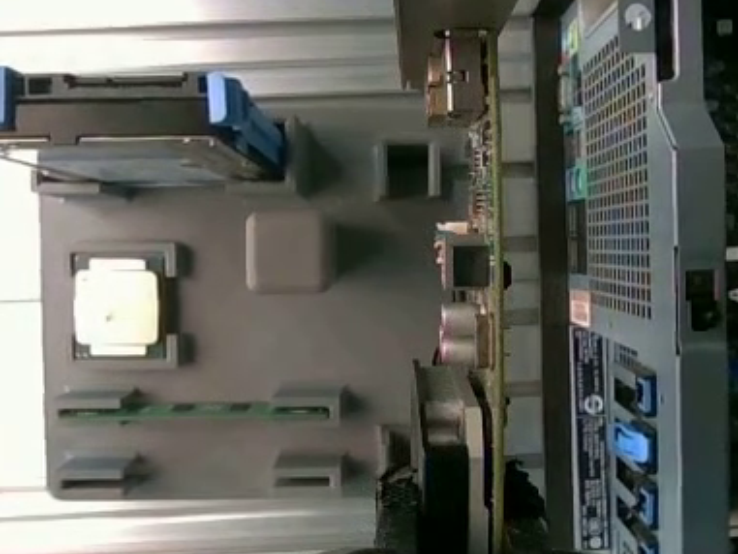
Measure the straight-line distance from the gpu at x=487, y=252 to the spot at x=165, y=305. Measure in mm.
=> 299
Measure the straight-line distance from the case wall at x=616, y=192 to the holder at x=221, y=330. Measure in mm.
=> 220
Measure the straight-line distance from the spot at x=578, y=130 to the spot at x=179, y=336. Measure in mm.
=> 234
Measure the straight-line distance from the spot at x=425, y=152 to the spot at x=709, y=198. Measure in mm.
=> 160
